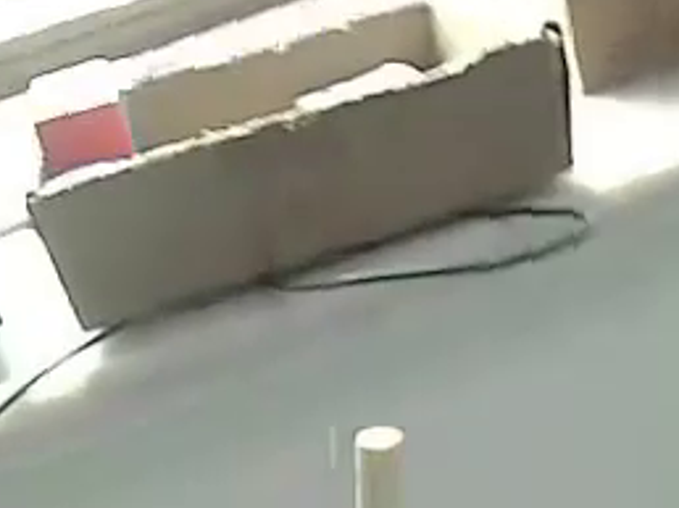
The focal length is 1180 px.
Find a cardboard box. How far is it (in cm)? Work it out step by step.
Position in the image: (290, 156)
Edges: (37, 230), (565, 74)
Size in pixels = √((565 - 37)² + (230 - 74)²) = 551 px
Actual size ≈ 18.5 cm
Distance from the camera = focal length × actual size / size in pixels = 1180 × 18.5 / 551 = 39.6 cm
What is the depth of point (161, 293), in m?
0.407
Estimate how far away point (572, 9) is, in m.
0.488
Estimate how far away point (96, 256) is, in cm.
39.4
